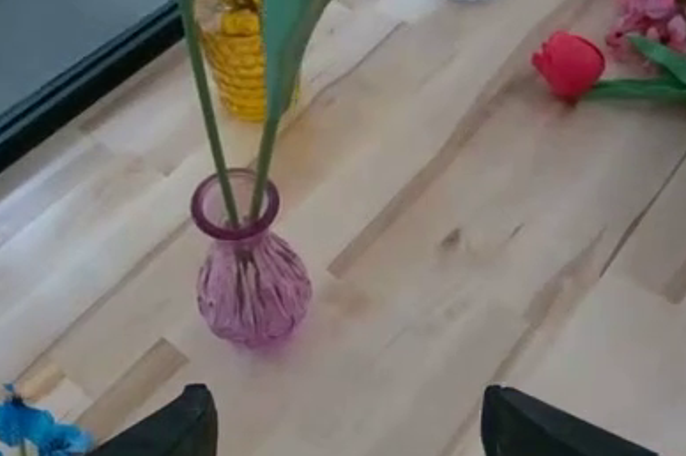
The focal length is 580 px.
Is it untrue that the yellow vase is not right of the red flower near (568, 59)?
Answer:
No.
Which image half, right or left, should the arm drop a lid in so it is on the other side from the red flower near (568, 59)?
Answer:
Left.
